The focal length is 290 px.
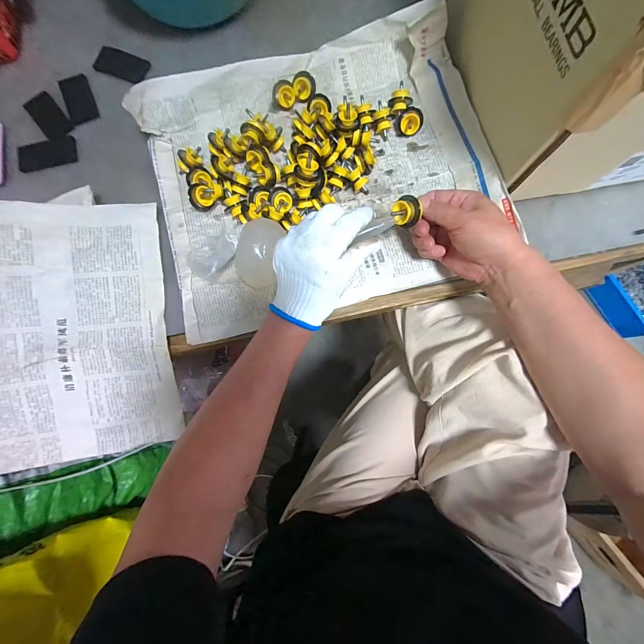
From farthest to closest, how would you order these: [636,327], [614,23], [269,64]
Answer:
[636,327] > [269,64] > [614,23]

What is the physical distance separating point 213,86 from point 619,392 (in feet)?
1.931

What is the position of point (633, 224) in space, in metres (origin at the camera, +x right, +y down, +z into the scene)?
(0.426, -0.133, 0.399)

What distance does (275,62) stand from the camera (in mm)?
424

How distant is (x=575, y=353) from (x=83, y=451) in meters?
0.579

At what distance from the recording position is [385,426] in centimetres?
42.2

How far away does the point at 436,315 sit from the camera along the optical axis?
41.0cm

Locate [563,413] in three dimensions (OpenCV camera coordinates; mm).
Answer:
(241, 91, 290)

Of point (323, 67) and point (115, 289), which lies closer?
point (115, 289)

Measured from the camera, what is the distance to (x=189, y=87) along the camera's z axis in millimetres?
403

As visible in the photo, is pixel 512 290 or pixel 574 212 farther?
pixel 574 212

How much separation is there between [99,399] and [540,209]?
65.0 centimetres

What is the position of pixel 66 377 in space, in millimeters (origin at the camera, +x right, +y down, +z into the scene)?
(-324, 71, 371)

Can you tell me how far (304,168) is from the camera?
0.367 metres

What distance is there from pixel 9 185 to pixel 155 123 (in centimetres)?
22.2

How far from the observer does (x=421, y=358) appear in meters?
0.412

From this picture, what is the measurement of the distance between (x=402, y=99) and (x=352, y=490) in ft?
1.773

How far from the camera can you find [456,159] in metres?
0.406

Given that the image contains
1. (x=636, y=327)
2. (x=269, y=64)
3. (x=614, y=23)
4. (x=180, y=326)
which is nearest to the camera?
(x=614, y=23)

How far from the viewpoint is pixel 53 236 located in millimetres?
369

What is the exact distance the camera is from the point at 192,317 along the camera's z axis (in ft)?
1.244

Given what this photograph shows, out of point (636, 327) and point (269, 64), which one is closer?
point (269, 64)

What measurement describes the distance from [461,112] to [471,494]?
1.649ft
